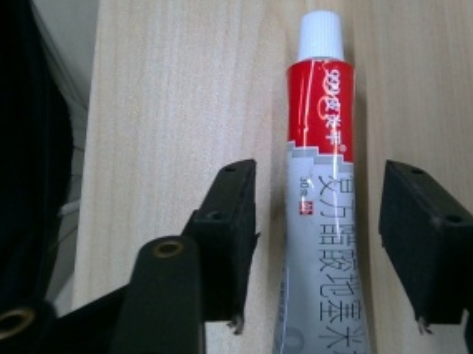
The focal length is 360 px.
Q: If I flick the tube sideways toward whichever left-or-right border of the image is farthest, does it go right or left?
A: Left.
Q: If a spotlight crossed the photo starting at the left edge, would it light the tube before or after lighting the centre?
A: After.
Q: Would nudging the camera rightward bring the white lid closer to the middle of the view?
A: Yes.
